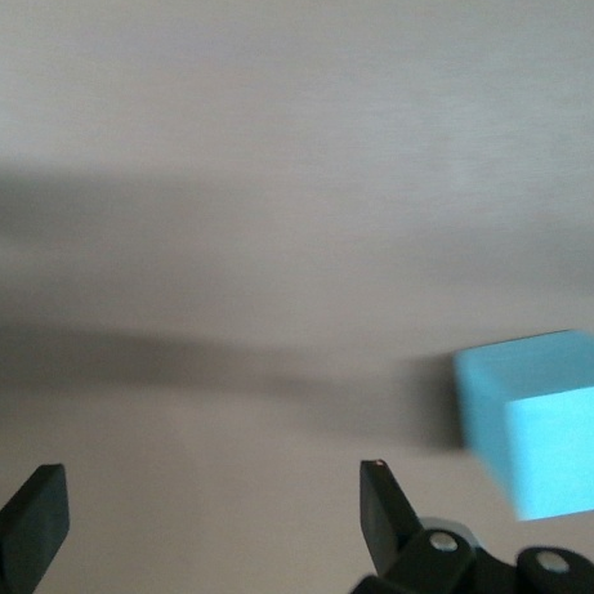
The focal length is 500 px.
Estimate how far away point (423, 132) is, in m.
0.236
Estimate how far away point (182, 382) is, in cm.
26.8
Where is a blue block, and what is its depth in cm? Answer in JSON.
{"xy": [558, 407], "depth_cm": 20.6}
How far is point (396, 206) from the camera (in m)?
0.244
